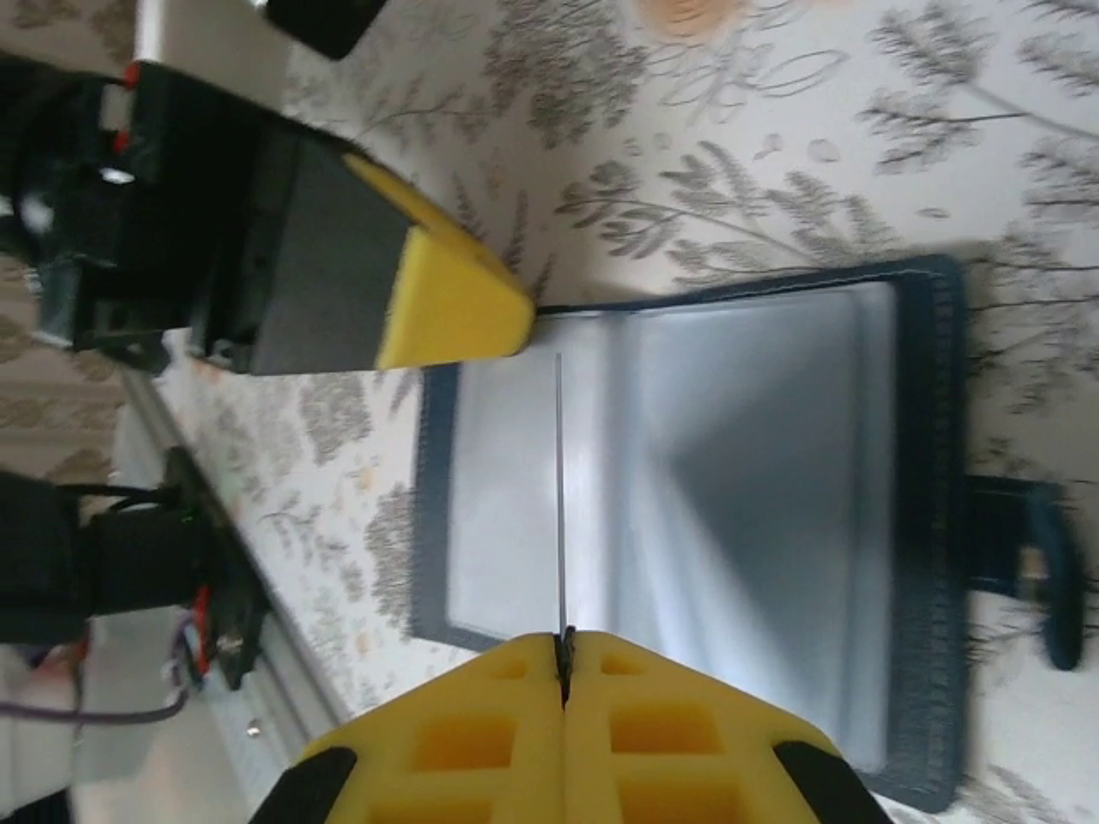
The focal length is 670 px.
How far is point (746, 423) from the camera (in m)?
0.157
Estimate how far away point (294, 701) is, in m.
0.346
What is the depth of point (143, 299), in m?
0.162
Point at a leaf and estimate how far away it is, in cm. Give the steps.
Pixel: (795, 76)
Edge pixels: (755, 89), (845, 59)
Apparent span = sqrt((845 - 755)^2 + (89 - 59)^2) = 95 px
Actual span ≈ 2.1 cm
Depth = focal length * actual span / apparent span = 670 * 2.1 / 95 = 14.8 cm
